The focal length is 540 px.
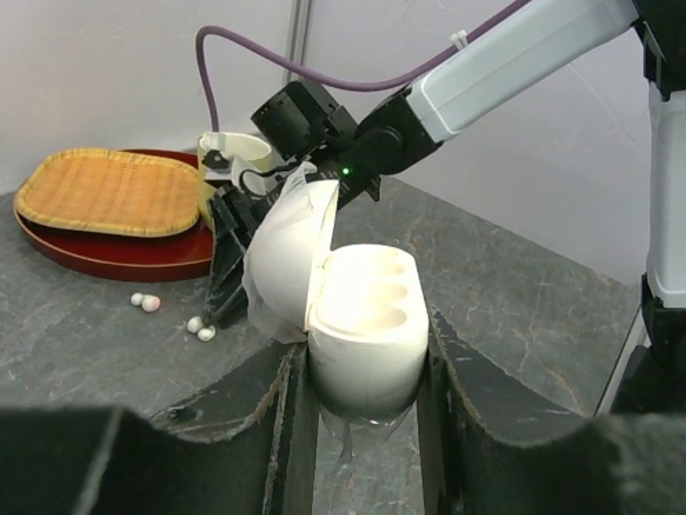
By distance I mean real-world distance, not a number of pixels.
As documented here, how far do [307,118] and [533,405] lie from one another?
1.458 feet

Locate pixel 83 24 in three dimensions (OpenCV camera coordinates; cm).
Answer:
(-33.5, -30.2, 70.7)

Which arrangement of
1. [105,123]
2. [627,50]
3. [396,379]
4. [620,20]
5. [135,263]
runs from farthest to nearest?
[105,123], [627,50], [135,263], [620,20], [396,379]

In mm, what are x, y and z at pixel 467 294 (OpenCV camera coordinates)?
(157, 47, 675)

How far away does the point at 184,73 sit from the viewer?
863 mm

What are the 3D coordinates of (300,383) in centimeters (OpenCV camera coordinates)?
(-0.7, 2.2, 9.6)

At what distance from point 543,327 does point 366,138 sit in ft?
1.118

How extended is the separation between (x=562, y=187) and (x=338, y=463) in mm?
575

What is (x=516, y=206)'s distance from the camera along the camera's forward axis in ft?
2.842

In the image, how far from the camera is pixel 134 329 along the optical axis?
53.1cm

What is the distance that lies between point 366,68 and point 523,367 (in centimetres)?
61.5

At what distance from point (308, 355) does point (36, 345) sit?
0.465 m

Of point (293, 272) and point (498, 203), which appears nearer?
point (293, 272)

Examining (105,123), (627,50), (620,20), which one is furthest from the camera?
(105,123)

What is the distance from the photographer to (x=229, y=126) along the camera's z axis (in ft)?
3.270

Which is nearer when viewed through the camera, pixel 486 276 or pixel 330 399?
pixel 330 399

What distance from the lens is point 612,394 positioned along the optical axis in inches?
22.19

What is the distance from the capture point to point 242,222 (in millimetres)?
515

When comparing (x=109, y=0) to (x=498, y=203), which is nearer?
(x=109, y=0)

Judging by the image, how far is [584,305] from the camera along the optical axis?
70.0cm

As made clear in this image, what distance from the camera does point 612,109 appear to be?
0.735 metres

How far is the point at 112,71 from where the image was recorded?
2.516ft

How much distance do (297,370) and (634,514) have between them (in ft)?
0.242
